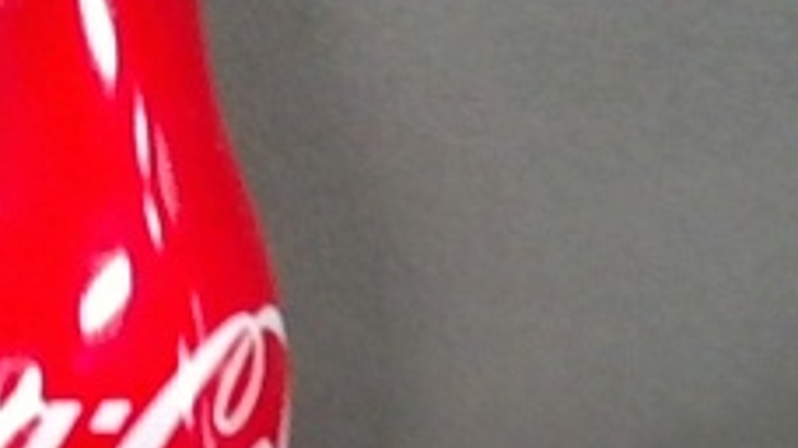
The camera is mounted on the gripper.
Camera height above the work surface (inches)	7.7
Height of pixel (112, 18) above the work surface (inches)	1.6
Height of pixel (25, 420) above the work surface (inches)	2.1
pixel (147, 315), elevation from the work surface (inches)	2.0
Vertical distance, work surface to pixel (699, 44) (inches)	0.0
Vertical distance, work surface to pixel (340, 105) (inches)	0.0
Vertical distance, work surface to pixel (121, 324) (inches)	2.0
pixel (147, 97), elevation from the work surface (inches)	1.7
